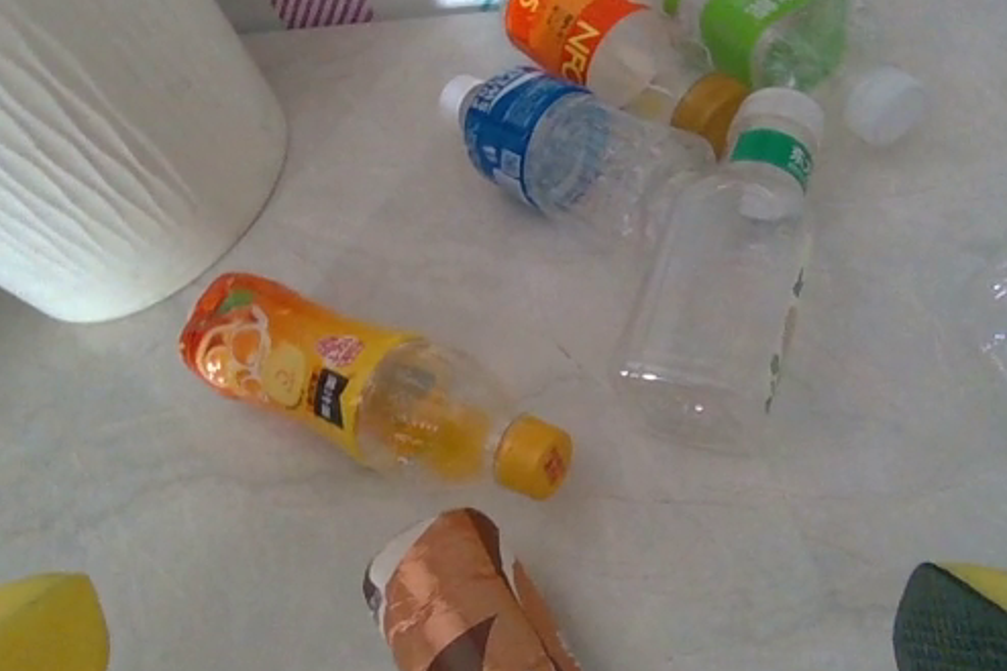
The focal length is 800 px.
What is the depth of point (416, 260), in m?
0.448
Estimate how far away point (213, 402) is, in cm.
44.3
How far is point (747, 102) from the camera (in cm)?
36.8
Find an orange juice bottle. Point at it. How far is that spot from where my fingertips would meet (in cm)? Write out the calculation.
Where the fingertips would meet: pixel (500, 611), depth ≈ 9.3 cm
Orange juice bottle: pixel (400, 398), depth ≈ 33.9 cm
Ahead = object depth - fingertip depth = 33.9 - 9.3 = 24.6 cm
Right of the fingertips ≈ -3.8 cm
Down from the fingertips ≈ 0.3 cm
Distance = √(ahead² + right² + down²) = √(24.6² + (-3.8)² + 0.3²) = 24.9 cm
